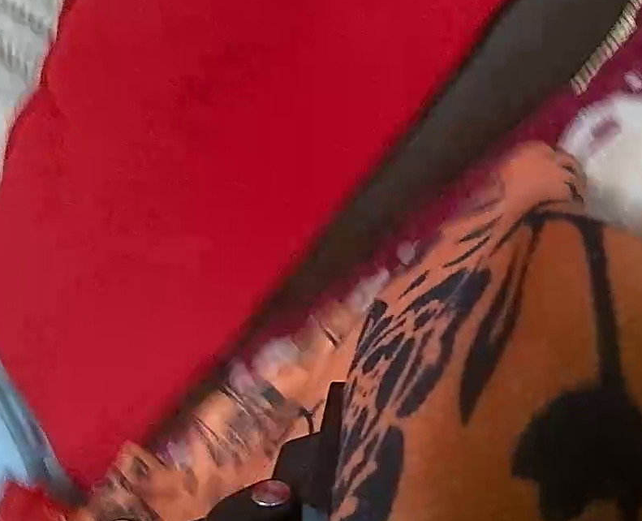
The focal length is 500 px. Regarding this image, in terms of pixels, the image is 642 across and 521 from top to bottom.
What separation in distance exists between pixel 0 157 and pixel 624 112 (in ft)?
3.449

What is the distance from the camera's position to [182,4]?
49.2 cm

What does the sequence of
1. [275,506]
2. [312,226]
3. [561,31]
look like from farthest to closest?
1. [312,226]
2. [561,31]
3. [275,506]

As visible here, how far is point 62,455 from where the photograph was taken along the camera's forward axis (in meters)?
0.831

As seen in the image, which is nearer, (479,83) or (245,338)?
(479,83)

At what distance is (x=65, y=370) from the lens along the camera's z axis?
2.439ft

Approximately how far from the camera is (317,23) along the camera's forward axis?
1.436 ft

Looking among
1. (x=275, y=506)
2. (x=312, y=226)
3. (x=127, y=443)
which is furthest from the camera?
(x=127, y=443)

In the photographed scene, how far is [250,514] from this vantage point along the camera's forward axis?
78mm

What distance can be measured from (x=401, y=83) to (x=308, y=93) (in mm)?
92

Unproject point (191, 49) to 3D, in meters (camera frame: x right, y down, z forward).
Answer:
(-0.146, -0.229, 0.501)

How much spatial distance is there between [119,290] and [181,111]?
0.255m

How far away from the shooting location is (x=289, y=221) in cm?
49.8

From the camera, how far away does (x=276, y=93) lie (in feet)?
1.554

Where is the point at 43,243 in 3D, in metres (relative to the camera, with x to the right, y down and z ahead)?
(-0.439, -0.026, 0.698)

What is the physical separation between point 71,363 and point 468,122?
2.251ft

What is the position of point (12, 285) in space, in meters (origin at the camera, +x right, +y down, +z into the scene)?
(-0.558, 0.043, 0.774)

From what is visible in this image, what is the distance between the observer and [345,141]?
454 millimetres

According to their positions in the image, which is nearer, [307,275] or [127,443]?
[307,275]

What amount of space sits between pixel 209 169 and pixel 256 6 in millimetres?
180

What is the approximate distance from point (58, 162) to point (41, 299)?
23.4cm

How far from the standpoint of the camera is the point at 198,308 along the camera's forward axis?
574 mm
